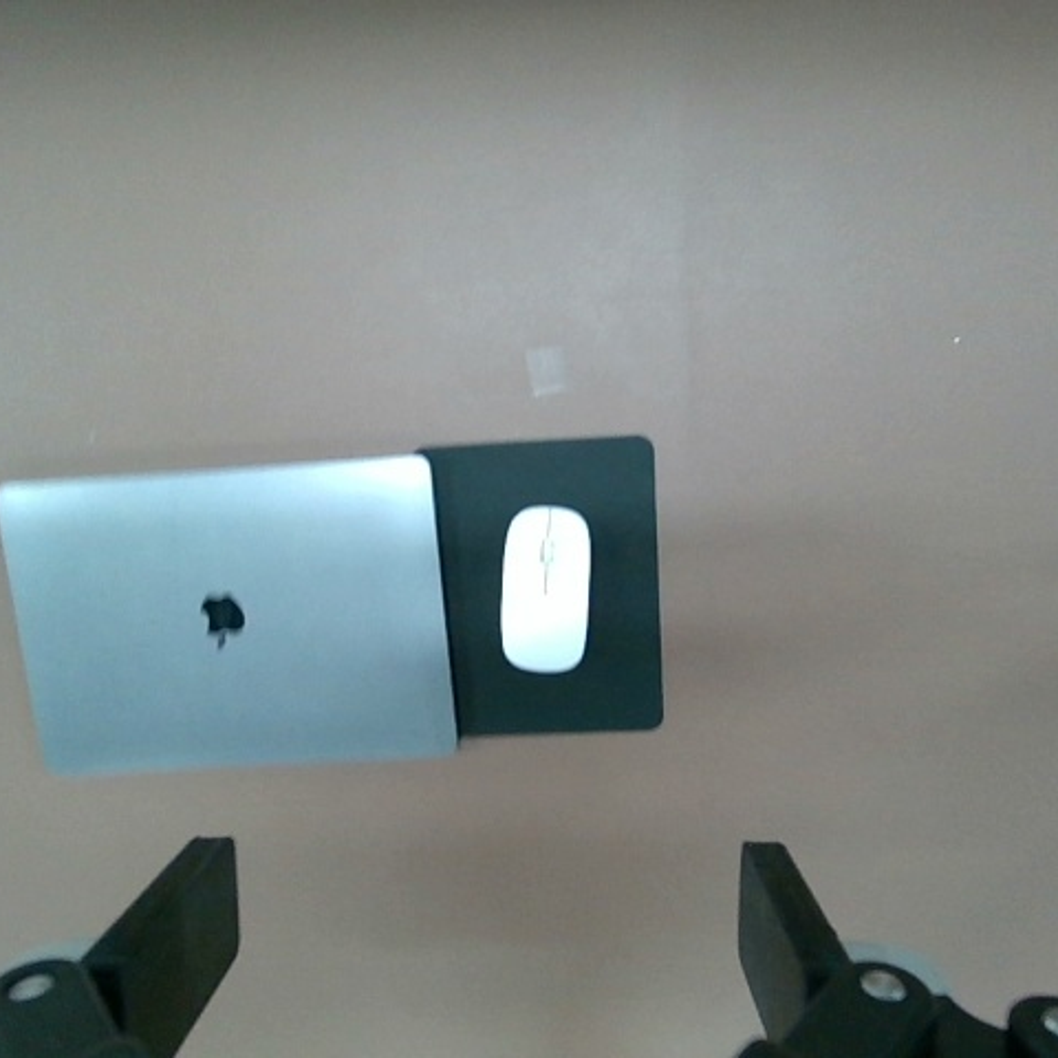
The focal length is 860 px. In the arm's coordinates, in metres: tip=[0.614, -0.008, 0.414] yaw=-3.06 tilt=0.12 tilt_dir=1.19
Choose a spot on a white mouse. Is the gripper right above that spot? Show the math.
White mouse: at (549, 538)
Where the gripper would land: (563, 507)
Gap right in the picture ~ -0.010 m
Gap up in the picture ~ -0.021 m
Picture right, in the arm's axes = (cos(yaw), sin(yaw)) = (cos(-3.06), sin(-3.06)) = (-0.997, -0.082)
Picture up, in the arm's axes = (-sin(yaw), cos(yaw)) = (0.082, -0.997)
Move = gap right * picture right + gap up * picture up = -0.010 * (-0.997, -0.082) + (-0.021) * (0.082, -0.997) = (0.008, 0.022) m
Goal = tip + move = (0.614, -0.008) + (0.008, 0.022) = (0.622, 0.014) m
Length of the move = sqrt(0.008**2 + 0.022**2) = 0.023 m
Lined up (within 0.02 m)? 0.023 >= 0.02, so no
